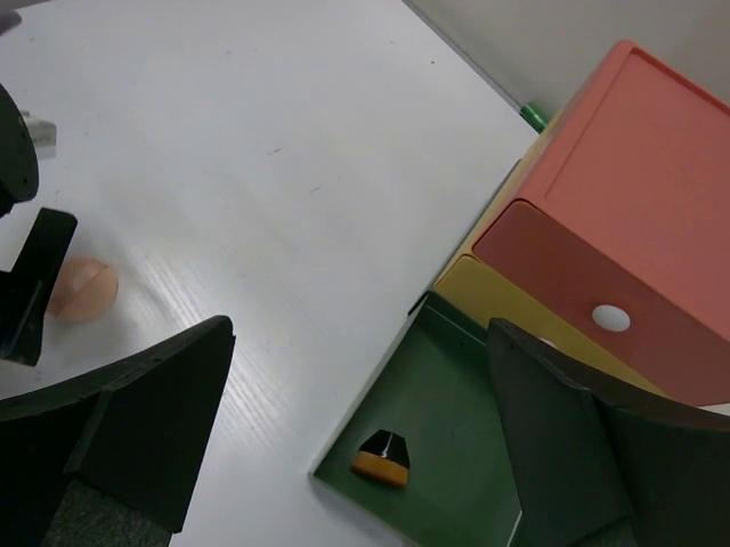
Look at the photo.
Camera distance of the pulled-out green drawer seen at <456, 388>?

426 millimeters

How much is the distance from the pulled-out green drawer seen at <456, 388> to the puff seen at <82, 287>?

345 millimeters

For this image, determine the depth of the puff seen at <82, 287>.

378 millimeters

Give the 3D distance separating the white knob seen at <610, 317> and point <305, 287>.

269 millimeters

